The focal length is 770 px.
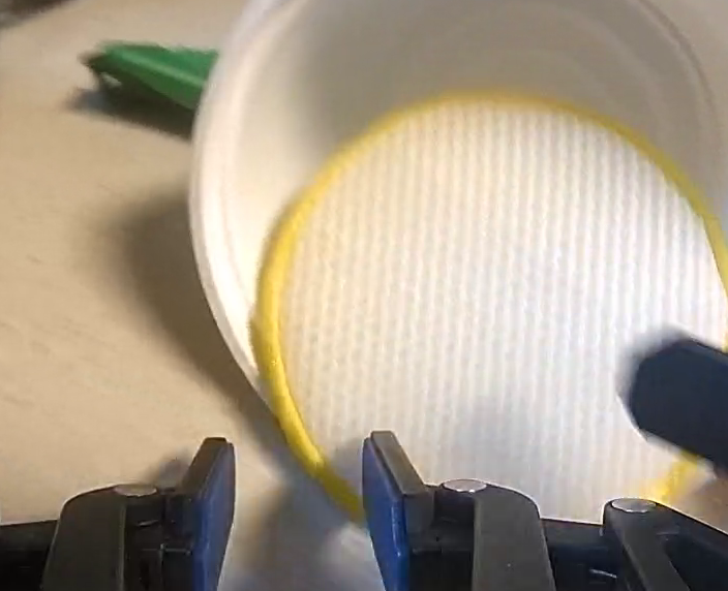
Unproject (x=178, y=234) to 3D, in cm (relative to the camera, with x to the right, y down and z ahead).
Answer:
(-5.8, -1.9, 23.9)

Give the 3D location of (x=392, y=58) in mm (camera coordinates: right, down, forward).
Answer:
(7, -56, 176)

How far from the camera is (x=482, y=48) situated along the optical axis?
0.575ft

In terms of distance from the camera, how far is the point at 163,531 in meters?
0.10

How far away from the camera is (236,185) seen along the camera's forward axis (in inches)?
6.67

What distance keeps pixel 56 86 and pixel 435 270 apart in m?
0.19

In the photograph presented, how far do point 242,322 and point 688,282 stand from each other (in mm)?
103

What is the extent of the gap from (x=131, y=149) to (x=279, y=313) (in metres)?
0.12

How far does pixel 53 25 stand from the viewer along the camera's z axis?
322mm

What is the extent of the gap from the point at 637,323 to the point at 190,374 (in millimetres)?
113

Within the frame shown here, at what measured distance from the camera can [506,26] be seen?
16.9 cm

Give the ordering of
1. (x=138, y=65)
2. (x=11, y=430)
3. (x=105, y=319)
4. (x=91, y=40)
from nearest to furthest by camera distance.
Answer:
(x=11, y=430), (x=105, y=319), (x=138, y=65), (x=91, y=40)

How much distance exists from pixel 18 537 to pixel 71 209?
164 millimetres

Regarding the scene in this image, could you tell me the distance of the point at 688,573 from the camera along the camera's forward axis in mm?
85

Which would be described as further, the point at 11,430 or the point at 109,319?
the point at 109,319

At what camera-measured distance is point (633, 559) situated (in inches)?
3.28

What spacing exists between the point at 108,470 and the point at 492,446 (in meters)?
0.09

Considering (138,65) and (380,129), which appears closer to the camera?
(380,129)

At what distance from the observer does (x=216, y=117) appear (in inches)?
6.19

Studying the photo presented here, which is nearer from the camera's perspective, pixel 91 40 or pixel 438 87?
pixel 438 87

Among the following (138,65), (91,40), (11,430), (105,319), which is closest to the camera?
(11,430)

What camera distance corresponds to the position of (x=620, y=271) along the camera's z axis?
0.567 ft

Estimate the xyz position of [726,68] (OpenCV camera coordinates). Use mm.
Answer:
(82, -49, 154)
